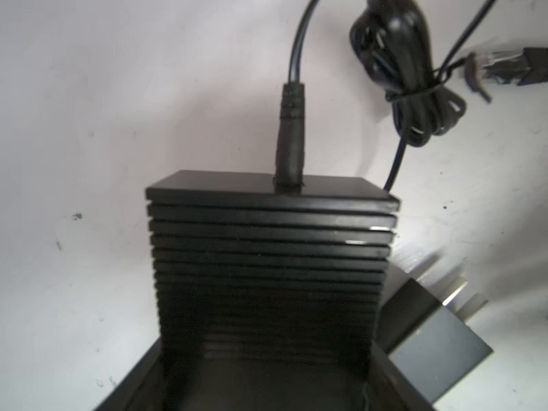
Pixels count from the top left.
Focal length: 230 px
### What's the camera depth reading for the spot at column 95, row 63? In centimetres, please.
Approx. 12.8 cm

### Find the distance between the plug seen at column 521, row 67 and the camera. In centimetres, please.
Approx. 10.7 cm

### From the plug seen at column 521, row 67, how far is the spot at column 531, row 376? In centimetres, please.
Approx. 14.9 cm

### I want the depth gap: how far behind the spot at column 121, row 59 is the spot at column 14, row 395? In centimetres, please.
Approx. 3.5 cm

### Give the depth of the spot at column 241, row 94 relative to the camera. In centimetres, please.
Approx. 12.4 cm

### Quick one: depth of the spot at column 531, row 376? In centimetres, please.
Approx. 13.5 cm

### How far is the spot at column 528, row 380 from where the picture was taken? In centimetres, please.
Approx. 13.5 cm

### distance from the spot at column 528, row 380 to the spot at column 121, row 59? In centimetres, please.
Approx. 28.1 cm

